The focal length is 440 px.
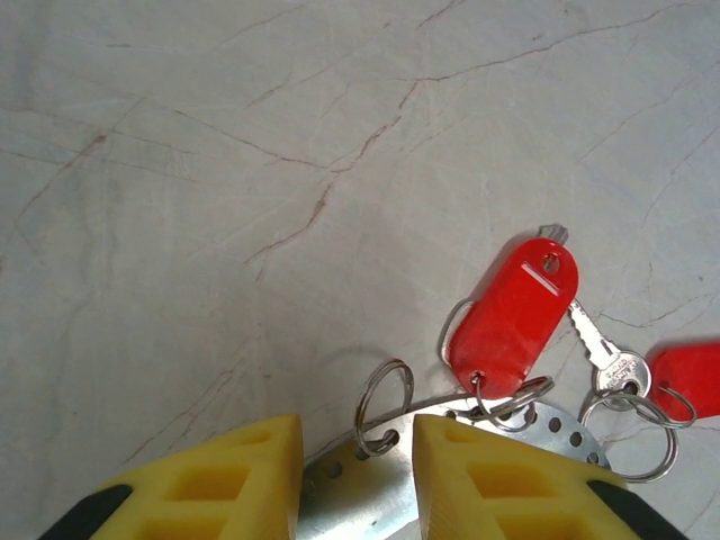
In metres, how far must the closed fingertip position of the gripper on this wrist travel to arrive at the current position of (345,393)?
0.020

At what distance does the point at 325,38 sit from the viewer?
4.62 inches

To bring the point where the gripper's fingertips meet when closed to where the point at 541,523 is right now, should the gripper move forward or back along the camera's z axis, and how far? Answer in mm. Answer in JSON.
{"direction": "back", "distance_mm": 33}

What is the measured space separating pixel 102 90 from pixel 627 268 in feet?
0.500

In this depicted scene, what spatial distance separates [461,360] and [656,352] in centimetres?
6.7

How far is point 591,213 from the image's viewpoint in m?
0.133

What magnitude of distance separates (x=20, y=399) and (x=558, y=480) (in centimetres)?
10.8

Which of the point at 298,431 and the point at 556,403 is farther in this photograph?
the point at 556,403

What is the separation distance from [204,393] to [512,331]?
8.1 centimetres

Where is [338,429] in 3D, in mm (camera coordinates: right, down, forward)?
(-4, 40, 111)

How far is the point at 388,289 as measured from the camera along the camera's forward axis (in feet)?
0.382

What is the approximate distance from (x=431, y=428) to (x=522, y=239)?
6.8 centimetres

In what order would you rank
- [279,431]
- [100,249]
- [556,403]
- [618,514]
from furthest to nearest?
[556,403] > [100,249] > [279,431] > [618,514]

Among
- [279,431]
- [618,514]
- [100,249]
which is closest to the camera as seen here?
[618,514]

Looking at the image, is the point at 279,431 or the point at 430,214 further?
the point at 430,214

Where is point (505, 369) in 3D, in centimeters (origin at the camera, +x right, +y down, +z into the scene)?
(4.1, 2.7, 11.9)

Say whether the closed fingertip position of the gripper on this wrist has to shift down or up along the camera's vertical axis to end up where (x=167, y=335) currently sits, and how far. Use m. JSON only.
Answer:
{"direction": "up", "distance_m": 0.020}

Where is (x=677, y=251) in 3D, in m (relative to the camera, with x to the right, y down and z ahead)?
(0.103, -0.006, 0.139)

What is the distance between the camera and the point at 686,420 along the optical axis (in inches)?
5.25

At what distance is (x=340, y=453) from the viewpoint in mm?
110

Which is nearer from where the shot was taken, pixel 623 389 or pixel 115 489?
pixel 115 489

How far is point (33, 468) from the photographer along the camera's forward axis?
0.096m

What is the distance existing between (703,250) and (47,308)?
7.39 inches

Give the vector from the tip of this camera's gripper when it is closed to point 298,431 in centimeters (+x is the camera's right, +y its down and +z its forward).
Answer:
(-1.2, -0.3, -0.5)

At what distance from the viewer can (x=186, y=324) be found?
105mm

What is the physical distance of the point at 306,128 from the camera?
11.4cm

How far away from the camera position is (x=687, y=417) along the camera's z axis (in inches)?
5.25
